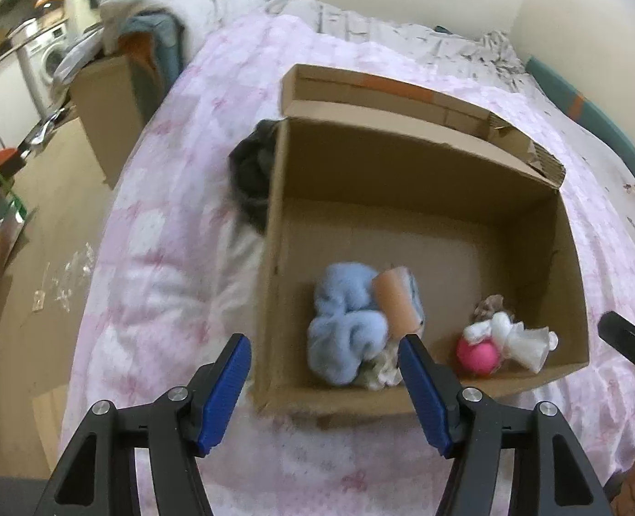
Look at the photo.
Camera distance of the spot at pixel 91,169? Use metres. 0.973 m
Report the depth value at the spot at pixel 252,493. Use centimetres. 15.2 cm
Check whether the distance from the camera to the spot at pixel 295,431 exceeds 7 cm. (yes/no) Yes
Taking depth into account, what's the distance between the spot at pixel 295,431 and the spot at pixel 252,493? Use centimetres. 6.4 cm
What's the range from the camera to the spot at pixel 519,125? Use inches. 21.9 in
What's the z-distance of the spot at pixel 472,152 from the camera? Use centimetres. 19.2 cm
